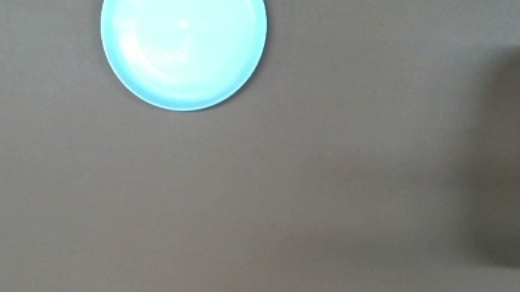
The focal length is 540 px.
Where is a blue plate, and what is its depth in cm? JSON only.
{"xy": [183, 24], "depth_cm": 60.5}
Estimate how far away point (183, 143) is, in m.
0.633
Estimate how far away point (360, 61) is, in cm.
60.9
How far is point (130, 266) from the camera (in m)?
0.660
